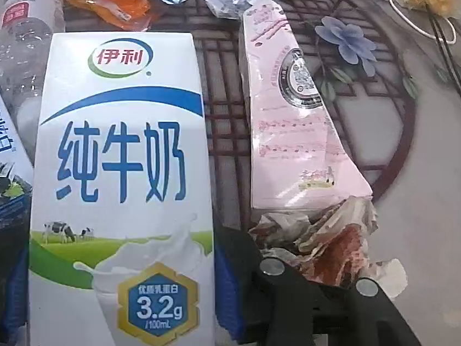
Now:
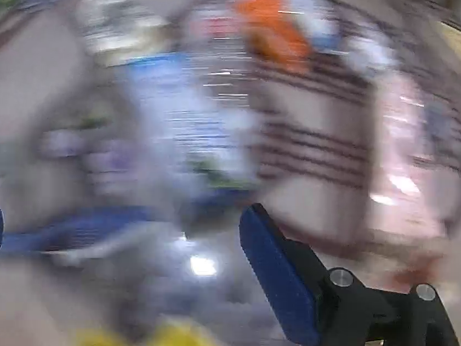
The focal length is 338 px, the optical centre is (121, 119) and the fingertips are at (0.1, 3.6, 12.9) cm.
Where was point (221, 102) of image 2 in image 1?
[22, 95]
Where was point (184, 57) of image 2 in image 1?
out of view
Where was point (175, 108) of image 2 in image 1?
out of view
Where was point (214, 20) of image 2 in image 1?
[12, 7]
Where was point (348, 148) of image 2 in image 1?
[220, 109]
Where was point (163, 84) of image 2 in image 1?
out of view
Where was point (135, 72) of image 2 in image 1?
out of view
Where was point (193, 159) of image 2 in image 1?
out of view
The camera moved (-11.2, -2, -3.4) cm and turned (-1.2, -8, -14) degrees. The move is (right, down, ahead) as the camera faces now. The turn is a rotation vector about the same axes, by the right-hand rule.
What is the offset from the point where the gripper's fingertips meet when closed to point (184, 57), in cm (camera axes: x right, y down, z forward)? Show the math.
In image 1: out of view, so can't triangulate
Depth ≈ 30.1 cm
Right of the camera ≈ 5.8 cm
Down from the camera ≈ -5.7 cm
From the fingertips = (right, down, depth) − fingertips = (5.8, -5.7, 30.1) − (0.1, 3.6, 12.9) = (5.7, -9.3, 17.2) cm
Between the fingers? no
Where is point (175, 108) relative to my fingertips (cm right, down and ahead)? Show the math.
In image 1: out of view, so can't triangulate
Depth ≈ 25.9 cm
Right of the camera = (x − centre x) × depth ÷ focal length = (175 − 121) × 25.9 ÷ 338 = 4.1 cm
Down from the camera = (y − centre y) × depth ÷ focal length = (108 − 119) × 25.9 ÷ 338 = -0.8 cm
From the fingertips = (right, down, depth) − fingertips = (4.1, -0.8, 25.9) − (0.1, 3.6, 12.9) = (4.0, -4.4, 13.0) cm
Between the fingers? no
